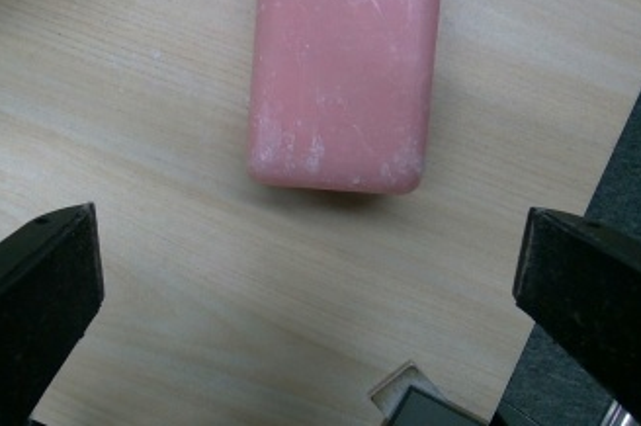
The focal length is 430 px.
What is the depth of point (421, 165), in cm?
12.1
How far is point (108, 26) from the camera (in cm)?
15.4
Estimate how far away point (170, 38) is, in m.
0.153
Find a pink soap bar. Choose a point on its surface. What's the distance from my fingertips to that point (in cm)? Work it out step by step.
Where the fingertips would meet: at (302, 216), depth ≈ 11.2 cm
Pink soap bar: at (348, 8), depth ≈ 11.7 cm
Ahead = object depth − fingertip depth = 11.7 − 11.2 = 0.5 cm
Right of the fingertips ≈ 1.3 cm
Down from the fingertips ≈ -5.7 cm
Straight-line distance = √(ahead² + right² + down²) = √(0.5² + 1.3² + (-5.7)²) = 5.9 cm
